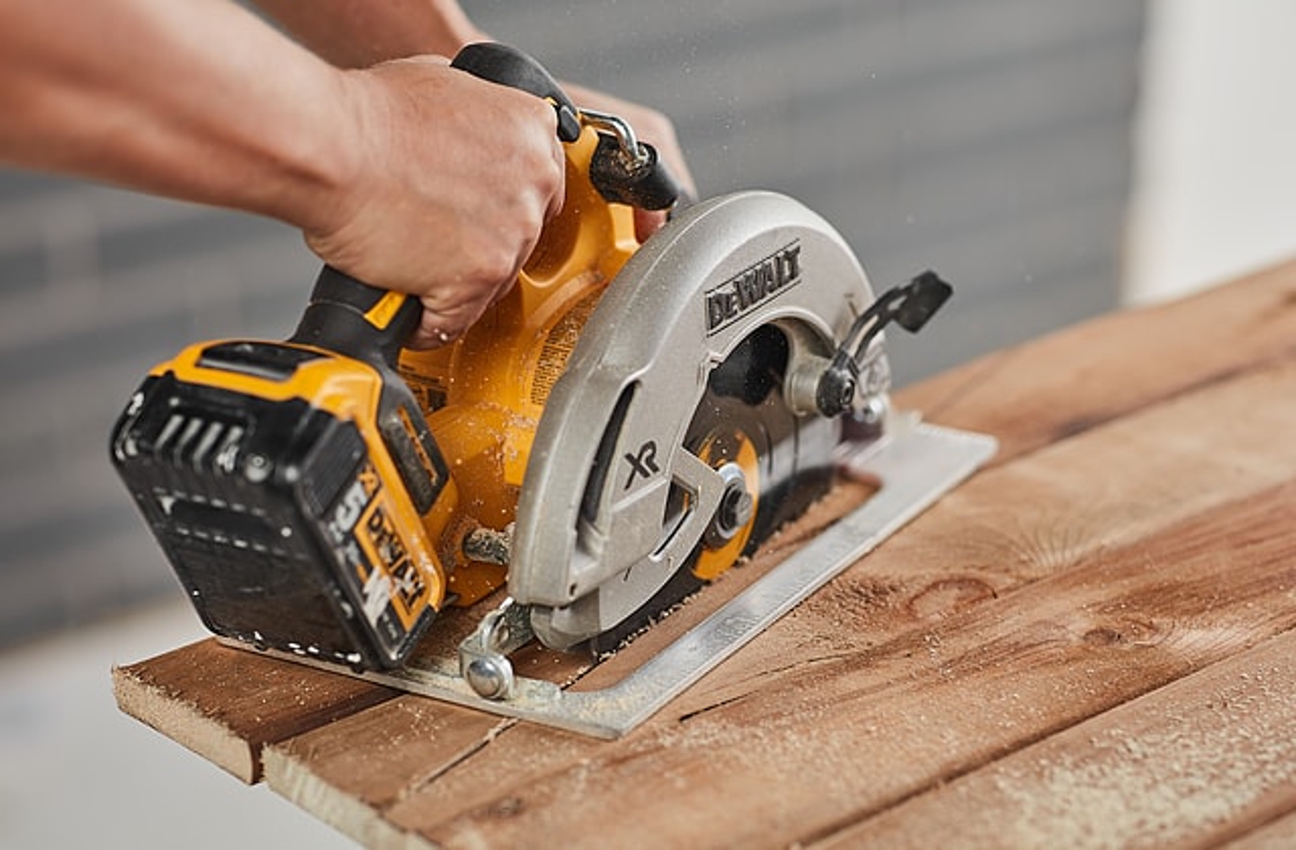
**How much length does the saw baseplate have in m? Answer in a sentence.**
The actual length of the saw baseplate is close to 0.336 metres.

